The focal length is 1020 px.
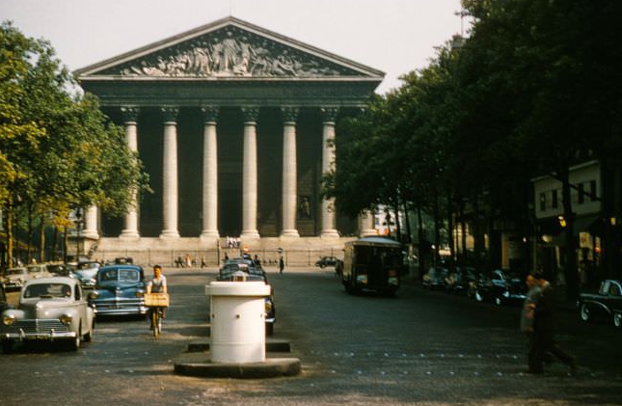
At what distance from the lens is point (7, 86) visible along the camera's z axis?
125 feet

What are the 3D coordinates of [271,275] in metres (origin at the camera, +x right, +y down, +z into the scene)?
(-3.08, 5.63, 79.74)

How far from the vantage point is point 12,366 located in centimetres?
1990

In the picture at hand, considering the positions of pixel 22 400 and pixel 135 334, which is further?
pixel 135 334

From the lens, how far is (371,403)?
1451 centimetres

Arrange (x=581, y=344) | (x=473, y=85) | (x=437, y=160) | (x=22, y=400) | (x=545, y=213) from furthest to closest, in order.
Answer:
(x=545, y=213)
(x=437, y=160)
(x=473, y=85)
(x=581, y=344)
(x=22, y=400)

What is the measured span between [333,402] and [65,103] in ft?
121

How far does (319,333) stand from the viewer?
1098 inches

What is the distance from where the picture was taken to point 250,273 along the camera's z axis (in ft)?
116

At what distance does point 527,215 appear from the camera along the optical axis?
57.5m

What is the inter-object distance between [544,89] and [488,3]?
8.17 m

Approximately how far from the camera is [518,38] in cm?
3707

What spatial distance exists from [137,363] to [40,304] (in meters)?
4.17

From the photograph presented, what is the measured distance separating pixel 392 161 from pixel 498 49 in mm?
23554

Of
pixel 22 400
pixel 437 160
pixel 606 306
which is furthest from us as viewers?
pixel 437 160

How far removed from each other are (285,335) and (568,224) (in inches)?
770

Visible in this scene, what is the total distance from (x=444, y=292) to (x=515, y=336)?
100ft

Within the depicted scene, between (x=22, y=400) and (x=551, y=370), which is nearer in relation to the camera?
(x=22, y=400)

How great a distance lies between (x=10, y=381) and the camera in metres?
17.3

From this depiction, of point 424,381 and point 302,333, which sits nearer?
point 424,381

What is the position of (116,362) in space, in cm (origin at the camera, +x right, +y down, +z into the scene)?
(-393, 321, 2064)

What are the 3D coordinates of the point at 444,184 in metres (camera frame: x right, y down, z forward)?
(6.16, -0.85, 47.37)

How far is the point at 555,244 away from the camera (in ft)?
198
